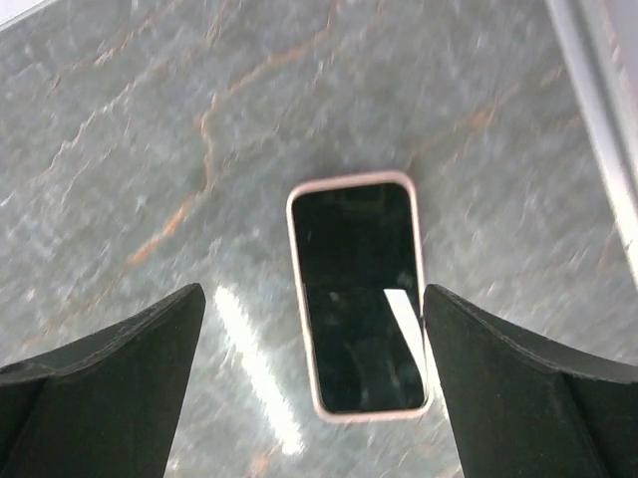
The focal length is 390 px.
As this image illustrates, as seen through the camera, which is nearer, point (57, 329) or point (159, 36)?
point (159, 36)

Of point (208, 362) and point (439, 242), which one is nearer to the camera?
point (439, 242)

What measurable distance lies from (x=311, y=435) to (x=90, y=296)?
18.0 centimetres

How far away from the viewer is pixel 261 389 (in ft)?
0.866

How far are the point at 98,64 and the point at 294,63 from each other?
0.408ft

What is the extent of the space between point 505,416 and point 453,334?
3.4 centimetres

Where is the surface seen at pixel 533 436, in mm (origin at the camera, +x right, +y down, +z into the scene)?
(42, 38, 75)

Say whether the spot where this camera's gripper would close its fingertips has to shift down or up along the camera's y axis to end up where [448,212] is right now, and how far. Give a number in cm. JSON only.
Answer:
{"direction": "up", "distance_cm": 3.7}

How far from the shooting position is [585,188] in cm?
22.4

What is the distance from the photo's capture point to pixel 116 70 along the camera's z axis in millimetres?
241

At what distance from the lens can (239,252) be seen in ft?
0.822

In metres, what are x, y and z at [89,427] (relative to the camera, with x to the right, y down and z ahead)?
(-0.044, 0.037, 0.075)

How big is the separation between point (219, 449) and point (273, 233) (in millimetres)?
161

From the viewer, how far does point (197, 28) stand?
0.232 metres

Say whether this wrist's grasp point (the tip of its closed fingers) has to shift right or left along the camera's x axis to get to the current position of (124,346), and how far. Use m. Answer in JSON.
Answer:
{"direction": "left", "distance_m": 0.043}

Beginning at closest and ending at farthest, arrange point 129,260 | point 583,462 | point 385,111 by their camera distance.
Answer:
point 583,462, point 385,111, point 129,260

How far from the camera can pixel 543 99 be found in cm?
21.9

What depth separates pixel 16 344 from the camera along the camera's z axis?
10.94 inches

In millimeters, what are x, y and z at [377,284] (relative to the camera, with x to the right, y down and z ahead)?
(36, 27, 236)

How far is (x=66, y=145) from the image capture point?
251 mm

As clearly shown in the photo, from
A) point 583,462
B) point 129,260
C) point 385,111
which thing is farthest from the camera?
point 129,260

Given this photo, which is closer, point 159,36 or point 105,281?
point 159,36

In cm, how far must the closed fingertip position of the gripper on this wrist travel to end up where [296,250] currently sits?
9.3

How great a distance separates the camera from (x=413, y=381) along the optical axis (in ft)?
0.787

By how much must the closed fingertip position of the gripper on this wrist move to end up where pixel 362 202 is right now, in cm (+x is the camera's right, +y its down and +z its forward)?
(2.9, -4.3, 8.3)

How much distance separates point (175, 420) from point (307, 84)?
18.9 centimetres
